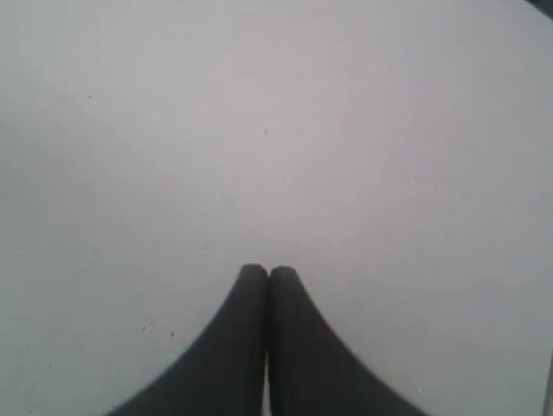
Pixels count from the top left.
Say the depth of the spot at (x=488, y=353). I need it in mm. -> It's 338 millimetres away.
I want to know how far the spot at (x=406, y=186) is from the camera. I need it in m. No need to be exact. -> About 0.33 metres from the camera.
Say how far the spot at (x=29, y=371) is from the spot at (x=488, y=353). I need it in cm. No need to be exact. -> About 28 centimetres apart.
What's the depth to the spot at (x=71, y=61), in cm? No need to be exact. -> The camera is 26 centimetres from the spot at (x=71, y=61).
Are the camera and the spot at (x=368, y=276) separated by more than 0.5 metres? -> no
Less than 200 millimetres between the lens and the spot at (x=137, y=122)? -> no
